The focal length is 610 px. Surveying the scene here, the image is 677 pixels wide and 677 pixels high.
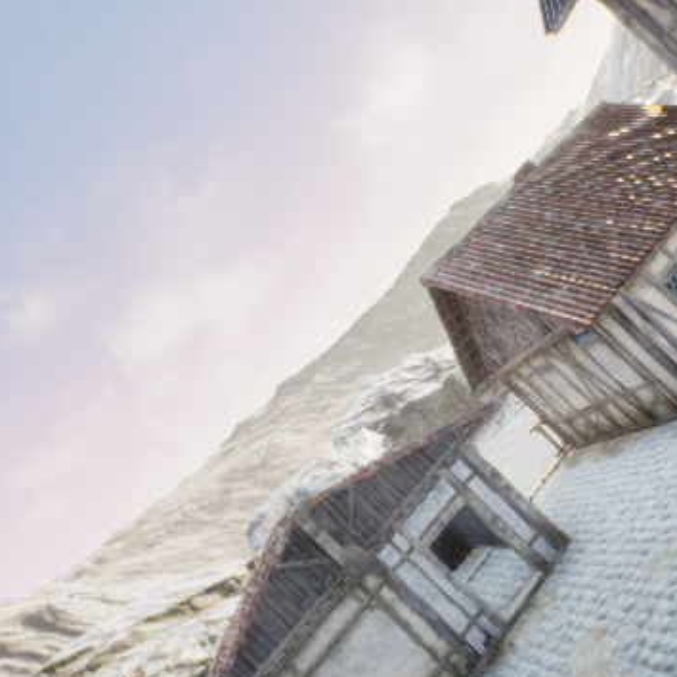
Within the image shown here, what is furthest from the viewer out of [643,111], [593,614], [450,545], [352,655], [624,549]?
[450,545]

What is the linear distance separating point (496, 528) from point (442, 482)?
1387 millimetres

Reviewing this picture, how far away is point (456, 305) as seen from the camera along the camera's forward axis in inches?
581

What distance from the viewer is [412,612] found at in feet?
36.0

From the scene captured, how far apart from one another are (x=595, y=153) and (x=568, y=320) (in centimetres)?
607

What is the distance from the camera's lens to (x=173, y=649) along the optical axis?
2204 cm

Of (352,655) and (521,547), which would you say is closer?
(352,655)

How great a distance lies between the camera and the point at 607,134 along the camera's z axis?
15009mm

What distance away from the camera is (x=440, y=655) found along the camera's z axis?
10.8 metres

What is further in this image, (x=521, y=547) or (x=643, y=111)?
(x=643, y=111)

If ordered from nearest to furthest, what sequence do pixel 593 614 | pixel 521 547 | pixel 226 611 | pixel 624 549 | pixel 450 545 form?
pixel 593 614 → pixel 624 549 → pixel 521 547 → pixel 450 545 → pixel 226 611

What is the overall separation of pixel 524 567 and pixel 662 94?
47.4 m

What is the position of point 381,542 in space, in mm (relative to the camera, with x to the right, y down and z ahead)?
(872, 3829, 11266)

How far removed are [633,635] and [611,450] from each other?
665cm

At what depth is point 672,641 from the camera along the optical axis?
6.99 m

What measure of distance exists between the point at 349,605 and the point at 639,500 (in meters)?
5.68

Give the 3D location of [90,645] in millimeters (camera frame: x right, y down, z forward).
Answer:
(-9139, 11700, 24226)

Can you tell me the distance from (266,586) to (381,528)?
7.35 ft

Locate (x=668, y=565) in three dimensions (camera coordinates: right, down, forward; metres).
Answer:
(4.88, 3.35, 8.27)

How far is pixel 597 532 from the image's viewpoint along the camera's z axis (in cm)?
1102

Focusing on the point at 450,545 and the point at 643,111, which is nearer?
the point at 643,111

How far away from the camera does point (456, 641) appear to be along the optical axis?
35.6ft

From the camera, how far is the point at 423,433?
105 ft
